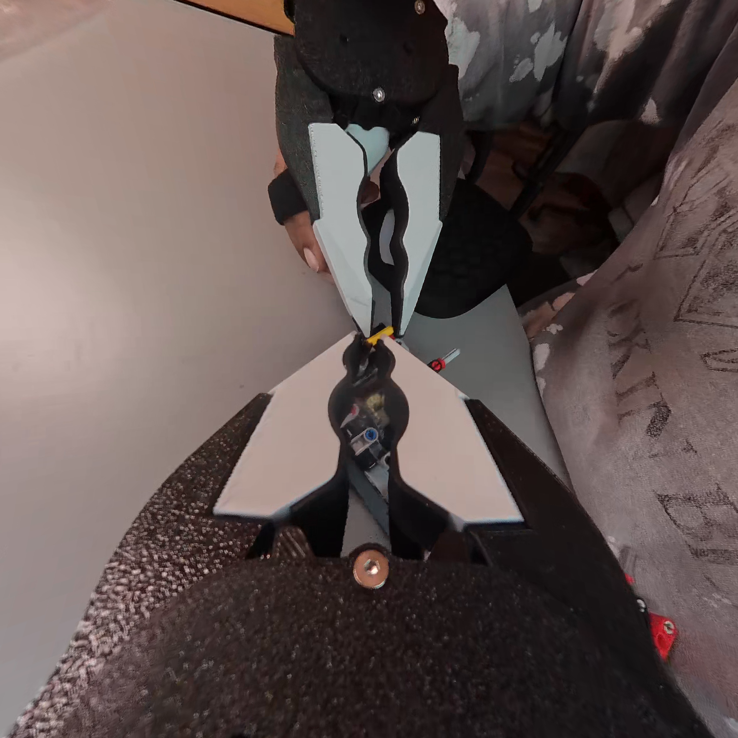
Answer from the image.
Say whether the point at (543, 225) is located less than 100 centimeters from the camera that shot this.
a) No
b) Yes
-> a
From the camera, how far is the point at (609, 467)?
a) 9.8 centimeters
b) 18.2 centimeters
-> b
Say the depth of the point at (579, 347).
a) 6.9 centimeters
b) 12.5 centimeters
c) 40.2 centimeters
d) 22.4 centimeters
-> d
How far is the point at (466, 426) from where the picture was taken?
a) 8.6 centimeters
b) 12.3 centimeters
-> a
